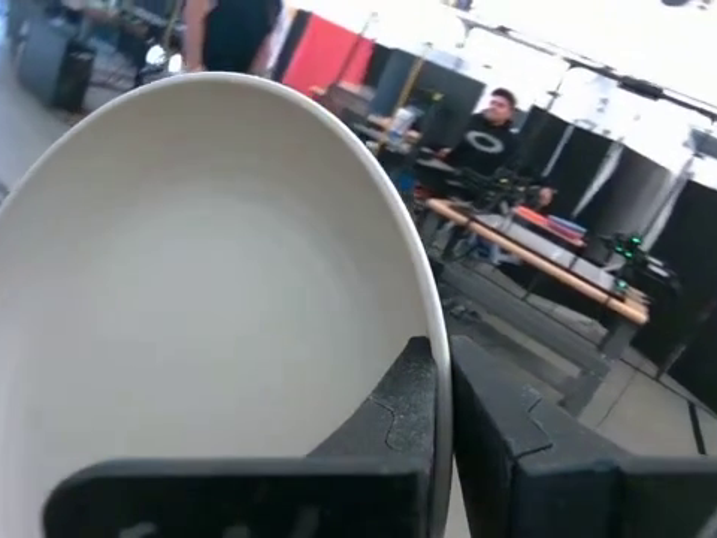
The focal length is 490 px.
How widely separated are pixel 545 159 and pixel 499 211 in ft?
6.48

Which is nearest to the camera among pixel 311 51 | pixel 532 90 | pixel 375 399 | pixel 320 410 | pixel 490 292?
pixel 375 399

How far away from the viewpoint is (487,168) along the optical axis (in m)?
3.05

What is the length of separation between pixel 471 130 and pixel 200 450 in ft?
10.48

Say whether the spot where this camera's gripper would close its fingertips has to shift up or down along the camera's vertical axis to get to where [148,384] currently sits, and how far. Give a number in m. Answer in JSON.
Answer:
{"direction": "down", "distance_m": 0.021}

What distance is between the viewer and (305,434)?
0.15 meters

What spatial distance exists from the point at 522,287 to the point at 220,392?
3.38 metres

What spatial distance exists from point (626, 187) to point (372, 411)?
493.3 cm

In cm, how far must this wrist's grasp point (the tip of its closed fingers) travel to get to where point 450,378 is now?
1.5

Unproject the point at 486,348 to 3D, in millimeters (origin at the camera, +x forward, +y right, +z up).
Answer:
(2872, 775, -483)

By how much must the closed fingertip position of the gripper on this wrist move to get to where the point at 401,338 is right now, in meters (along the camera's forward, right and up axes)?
(0.024, -0.008, 0.001)

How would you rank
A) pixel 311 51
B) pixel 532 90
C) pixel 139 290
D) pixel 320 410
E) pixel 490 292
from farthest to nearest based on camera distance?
1. pixel 311 51
2. pixel 532 90
3. pixel 490 292
4. pixel 139 290
5. pixel 320 410

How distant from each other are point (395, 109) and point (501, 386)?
3105mm

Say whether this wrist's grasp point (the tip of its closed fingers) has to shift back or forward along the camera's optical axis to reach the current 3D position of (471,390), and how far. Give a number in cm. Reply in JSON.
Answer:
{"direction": "back", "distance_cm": 2.8}

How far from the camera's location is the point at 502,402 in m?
0.07

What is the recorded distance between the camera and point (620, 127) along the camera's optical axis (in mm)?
4189

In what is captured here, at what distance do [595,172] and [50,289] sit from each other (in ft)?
15.92

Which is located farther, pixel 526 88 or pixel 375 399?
pixel 526 88

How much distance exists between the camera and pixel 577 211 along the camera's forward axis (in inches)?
175.32

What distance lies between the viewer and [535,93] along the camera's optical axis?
159.24 inches

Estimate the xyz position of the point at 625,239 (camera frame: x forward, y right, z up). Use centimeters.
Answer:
(273.8, 157.6, 17.2)

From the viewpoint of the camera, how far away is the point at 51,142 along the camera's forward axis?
3.54 meters

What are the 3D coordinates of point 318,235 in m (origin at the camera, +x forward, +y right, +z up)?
(0.154, -0.012, 0.010)

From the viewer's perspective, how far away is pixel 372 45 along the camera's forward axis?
14.055ft

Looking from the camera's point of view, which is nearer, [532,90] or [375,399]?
[375,399]

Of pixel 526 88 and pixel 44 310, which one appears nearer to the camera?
pixel 44 310

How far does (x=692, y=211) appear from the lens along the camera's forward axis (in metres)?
4.18
